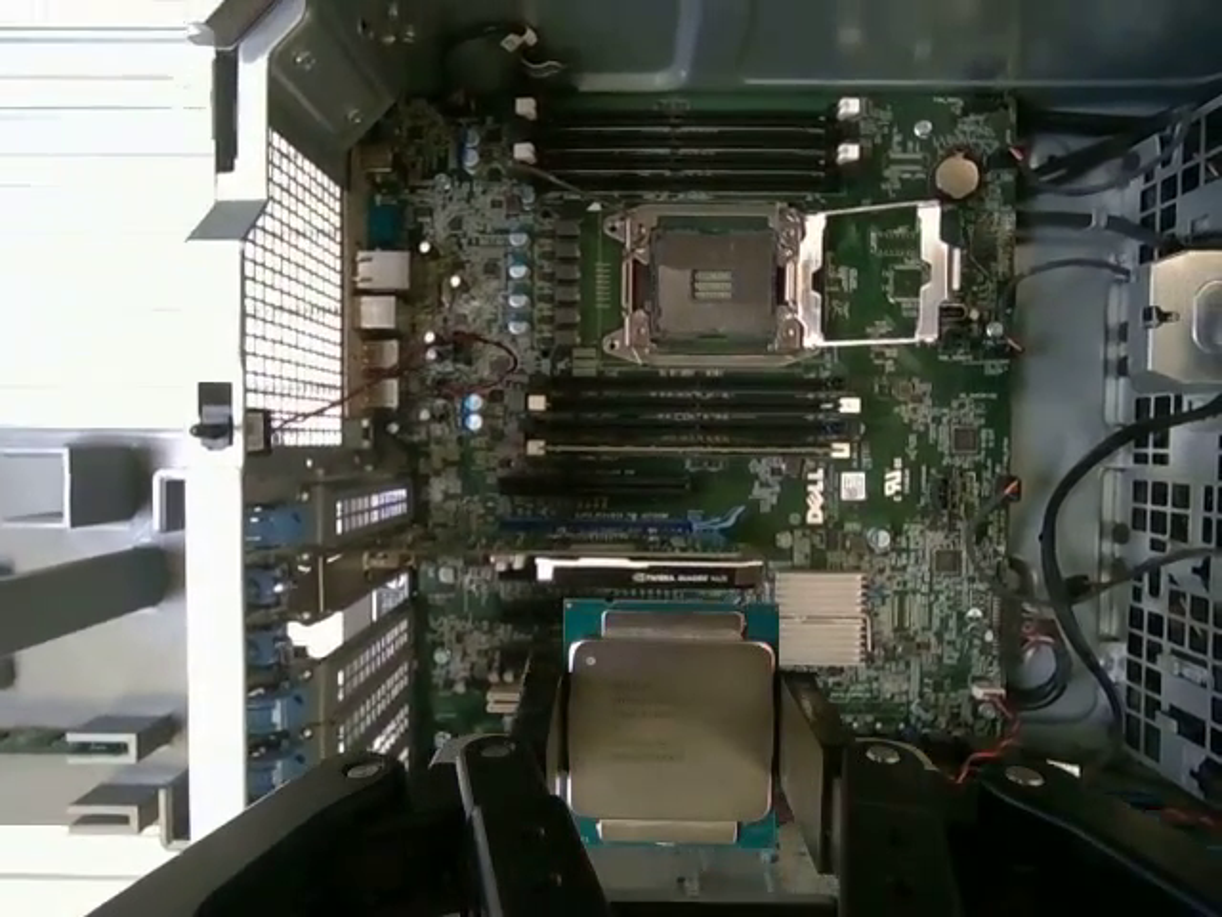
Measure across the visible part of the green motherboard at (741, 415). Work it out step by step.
Actual span ≈ 29.4 cm
Endpoints: (396, 422), (1007, 411)
Apparent span = √((1007 − 396)² + (422 − 411)²) = 611 px
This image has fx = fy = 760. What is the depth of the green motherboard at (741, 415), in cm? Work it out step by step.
Depth = focal length × actual span ÷ apparent span = 760 × 29.4 ÷ 611 = 36.6 cm
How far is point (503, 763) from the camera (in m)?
0.108
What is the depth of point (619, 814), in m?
0.159
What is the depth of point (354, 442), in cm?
33.3
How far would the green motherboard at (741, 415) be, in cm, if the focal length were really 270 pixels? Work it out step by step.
Depth = focal length × actual span ÷ apparent span = 270 × 29.4 ÷ 611 = 13.0 cm
